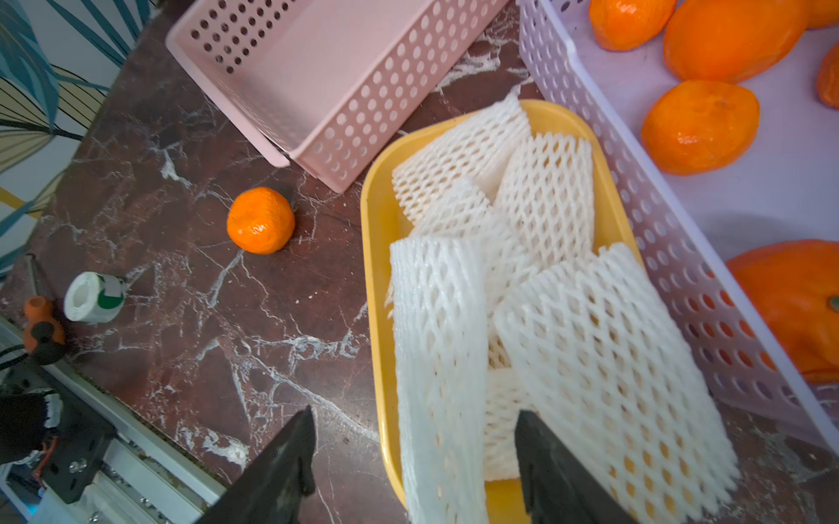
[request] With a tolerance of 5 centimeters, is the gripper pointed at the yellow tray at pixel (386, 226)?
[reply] yes
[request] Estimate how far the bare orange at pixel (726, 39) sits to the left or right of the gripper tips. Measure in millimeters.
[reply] From here, 210 millimeters right.
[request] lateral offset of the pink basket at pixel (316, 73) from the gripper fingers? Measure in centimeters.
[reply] Around 12.1 centimeters left.
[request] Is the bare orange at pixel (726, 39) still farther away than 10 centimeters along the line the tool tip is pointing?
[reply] yes
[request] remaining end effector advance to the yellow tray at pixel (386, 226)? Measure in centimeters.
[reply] Still 15.9 centimeters.
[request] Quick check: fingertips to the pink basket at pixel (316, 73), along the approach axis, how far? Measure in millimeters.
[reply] About 355 millimeters along the axis.
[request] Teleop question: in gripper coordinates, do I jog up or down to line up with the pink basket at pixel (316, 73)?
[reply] You'd move up.
